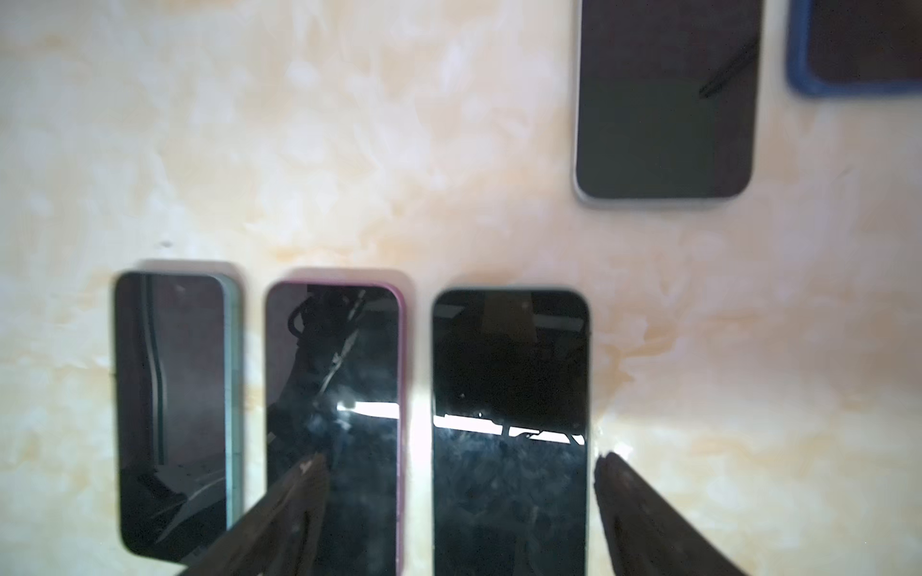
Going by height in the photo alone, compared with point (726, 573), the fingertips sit higher.
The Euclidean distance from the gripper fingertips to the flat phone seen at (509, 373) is 0.062 meters.
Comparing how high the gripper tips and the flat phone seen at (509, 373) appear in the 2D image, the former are lower.
